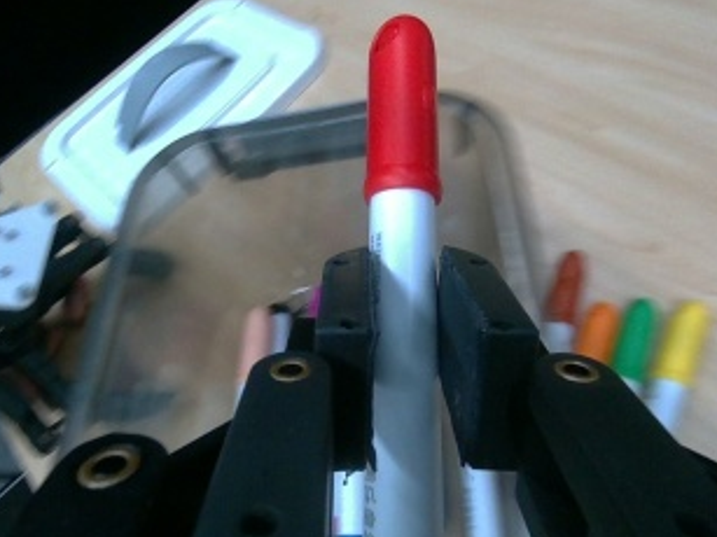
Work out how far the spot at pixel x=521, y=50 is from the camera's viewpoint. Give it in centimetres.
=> Approximately 38.4 cm.
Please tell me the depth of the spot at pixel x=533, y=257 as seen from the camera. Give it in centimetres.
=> It's about 16.8 cm away.
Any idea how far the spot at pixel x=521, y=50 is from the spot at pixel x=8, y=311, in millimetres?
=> I get 381 mm.
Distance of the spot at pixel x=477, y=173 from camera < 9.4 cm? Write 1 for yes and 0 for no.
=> 0
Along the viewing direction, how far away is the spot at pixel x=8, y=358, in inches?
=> It's roughly 10.5 in from the lens.
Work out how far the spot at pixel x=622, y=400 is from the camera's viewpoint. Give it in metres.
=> The depth is 0.064 m.
